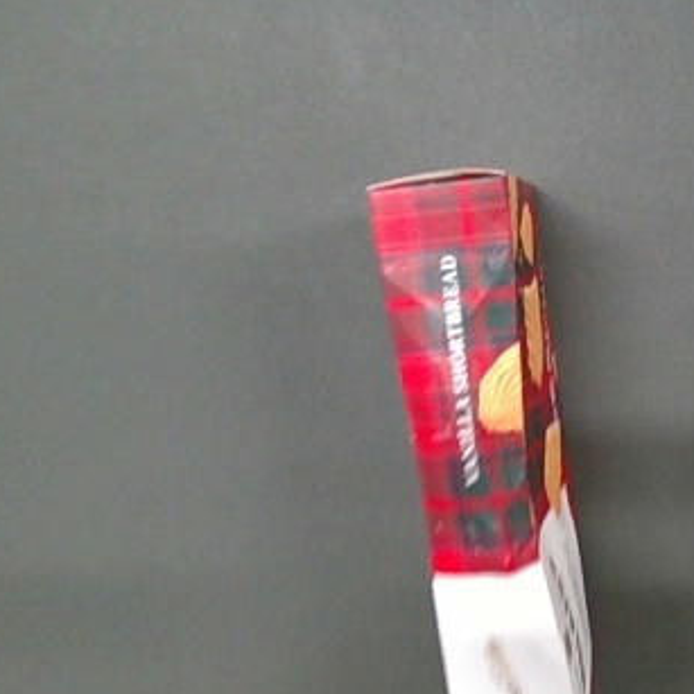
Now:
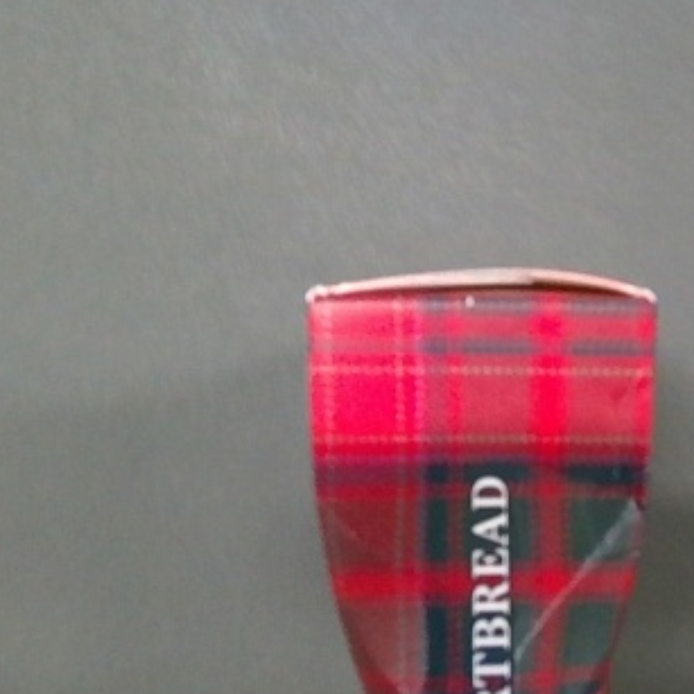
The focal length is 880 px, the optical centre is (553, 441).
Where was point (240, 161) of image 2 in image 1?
[363, 121]
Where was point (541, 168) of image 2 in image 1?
[555, 120]
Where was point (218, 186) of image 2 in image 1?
[349, 137]
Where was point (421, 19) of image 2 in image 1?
[476, 22]
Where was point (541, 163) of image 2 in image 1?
[555, 117]
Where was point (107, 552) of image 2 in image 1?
[287, 373]
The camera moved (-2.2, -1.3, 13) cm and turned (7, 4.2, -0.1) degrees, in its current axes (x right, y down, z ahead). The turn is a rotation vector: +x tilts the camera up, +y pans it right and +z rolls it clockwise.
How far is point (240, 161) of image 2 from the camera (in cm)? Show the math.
In image 1: (363, 121)
Lens distortion: small
Corrected for the turn = (363, 121) rotated by (-7, -4.2, 0.1) degrees = (303, 233)
Disparity in y = 233 - 161 = 72 px
Pixels from centre = 233 - 441 = -208 px
Depth = (focal length * move down - pixels from centre * move ahead) / disparity = (880 * (-1.3) - (-208) * 13) / 72 = (-1144 - (-2704)) / 72 = 1560 / 72 = 21.7 cm
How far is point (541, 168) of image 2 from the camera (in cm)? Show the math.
In image 1: (555, 120)
Lens distortion: small
Corrected for the turn = (555, 120) rotated by (-7, -4.2, 0.1) degrees = (492, 237)
Disparity in y = 237 - 168 = 69 px
Pixels from centre = 237 - 441 = -204 px
Depth = (focal length * move down - pixels from centre * move ahead) / disparity = (880 * (-1.3) - (-204) * 13) / 69 = (-1144 - (-2652)) / 69 = 1508 / 69 = 21.9 cm
